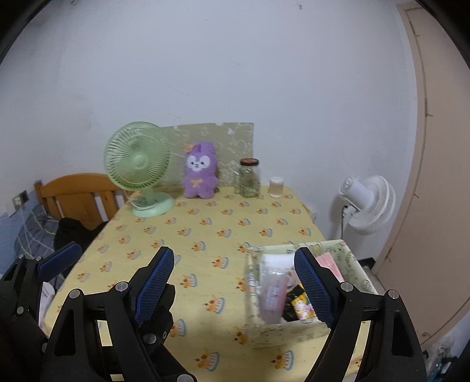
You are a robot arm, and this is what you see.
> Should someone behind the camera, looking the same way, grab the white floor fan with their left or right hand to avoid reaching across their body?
right
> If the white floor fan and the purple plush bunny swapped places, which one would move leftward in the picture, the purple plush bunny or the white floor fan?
the white floor fan
